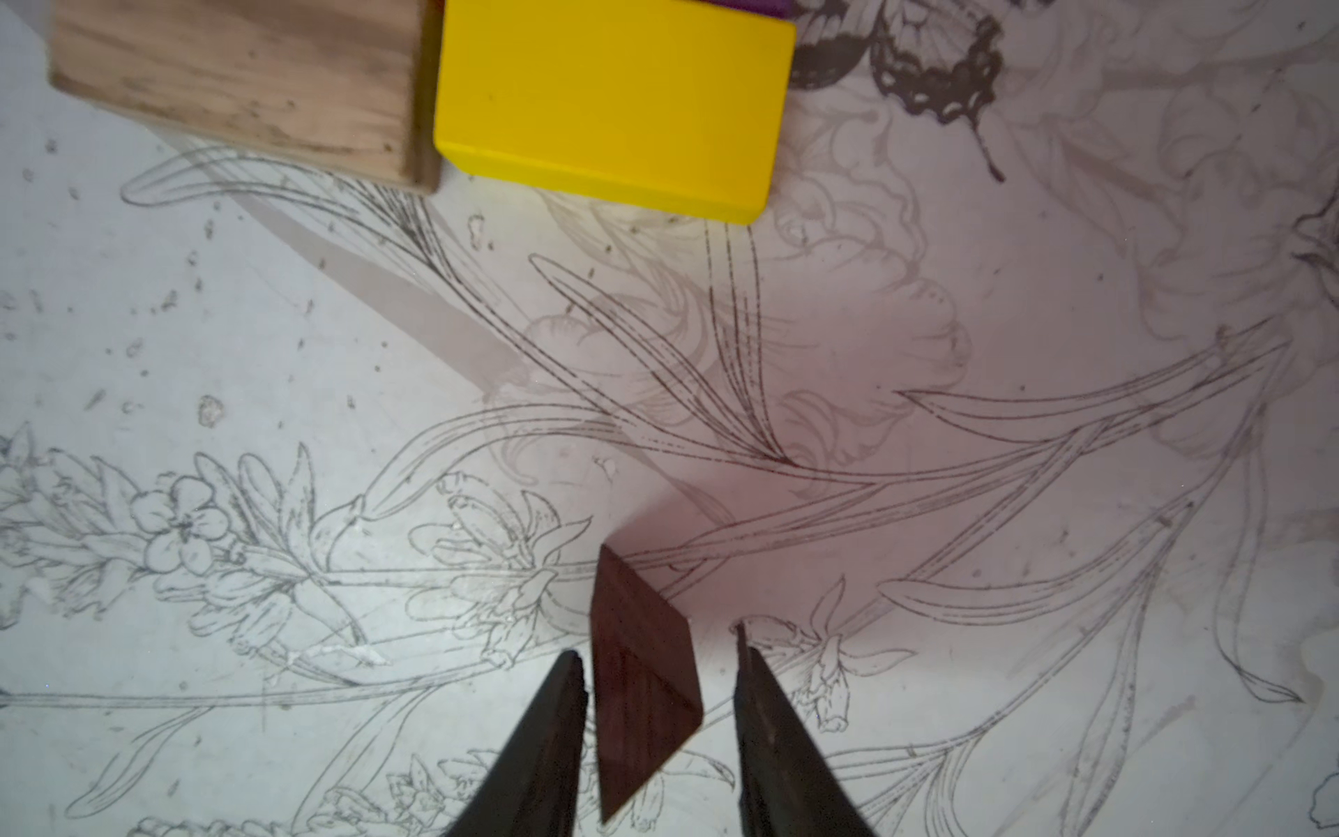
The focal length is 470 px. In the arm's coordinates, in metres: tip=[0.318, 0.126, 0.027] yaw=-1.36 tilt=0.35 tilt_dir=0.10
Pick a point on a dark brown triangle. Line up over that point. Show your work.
Dark brown triangle: at (648, 695)
Spot straight below the gripper: (660, 679)
Offset right in the picture: about -0.003 m
Offset up in the picture: about 0.003 m
Picture right, in the arm's axes = (cos(yaw), sin(yaw)) = (cos(-1.36), sin(-1.36)) = (0.209, -0.978)
Picture up, in the arm's axes = (-sin(yaw), cos(yaw)) = (0.978, 0.209)
Move = offset right * picture right + offset up * picture up = -0.003 * (0.209, -0.978) + 0.003 * (0.978, 0.209) = (0.002, 0.004) m
Target = tip + move = (0.318, 0.126) + (0.002, 0.004) = (0.320, 0.130) m
Distance to move = sqrt(0.002^2 + 0.004^2) = 0.004 m
Lined up before the move (within 0.02 m)? 0.004 < 0.02, so yes
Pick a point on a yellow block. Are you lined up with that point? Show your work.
Yellow block: at (616, 100)
Spot straight below the gripper: (660, 679)
Offset right in the picture: about -0.009 m
Offset up in the picture: about 0.102 m
Picture right, in the arm's axes = (cos(yaw), sin(yaw)) = (cos(-1.36), sin(-1.36)) = (0.209, -0.978)
Picture up, in the arm's axes = (-sin(yaw), cos(yaw)) = (0.978, 0.209)
Move = offset right * picture right + offset up * picture up = -0.009 * (0.209, -0.978) + 0.102 * (0.978, 0.209) = (0.098, 0.030) m
Target = tip + move = (0.318, 0.126) + (0.098, 0.030) = (0.416, 0.156) m
Distance to move = sqrt(0.098^2 + 0.030^2) = 0.102 m
Lined up (within 0.02 m)? 0.102 >= 0.02, so no
